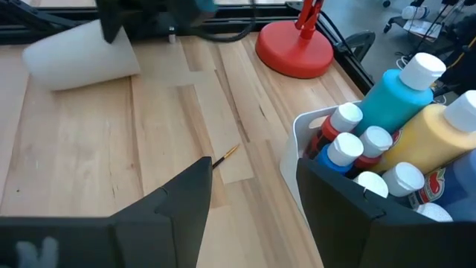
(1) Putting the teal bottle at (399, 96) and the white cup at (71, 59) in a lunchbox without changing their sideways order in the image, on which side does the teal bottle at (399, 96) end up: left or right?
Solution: right
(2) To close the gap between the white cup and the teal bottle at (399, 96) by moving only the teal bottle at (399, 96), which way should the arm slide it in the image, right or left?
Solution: left
